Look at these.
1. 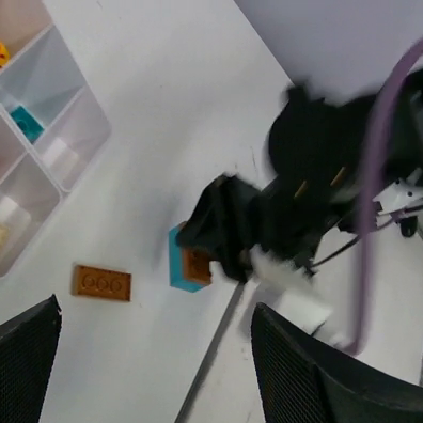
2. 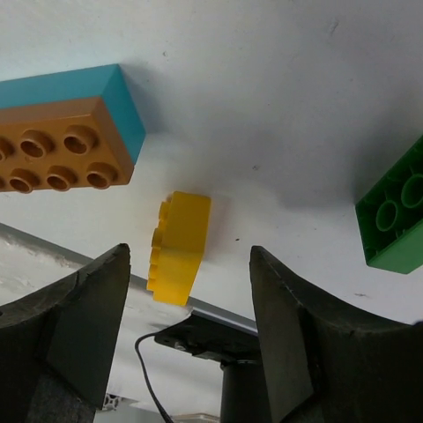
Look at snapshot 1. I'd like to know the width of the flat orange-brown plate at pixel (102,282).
1.3 inches

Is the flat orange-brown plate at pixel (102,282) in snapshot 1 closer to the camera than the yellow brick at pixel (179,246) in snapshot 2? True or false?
false

